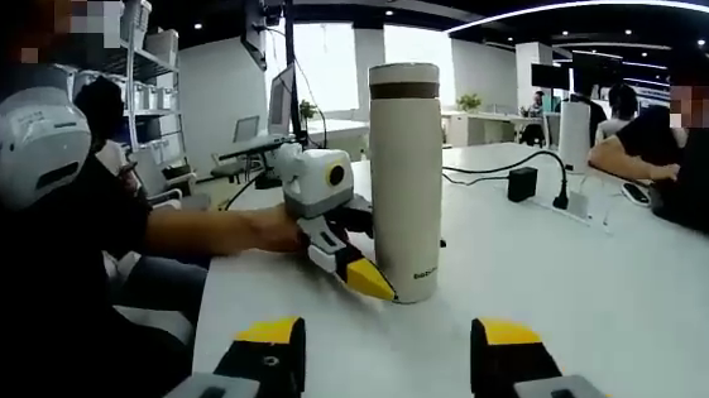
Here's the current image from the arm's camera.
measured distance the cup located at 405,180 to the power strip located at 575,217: 376 mm
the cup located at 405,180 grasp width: 60 mm
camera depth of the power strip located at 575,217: 393 mm
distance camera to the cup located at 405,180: 214 mm
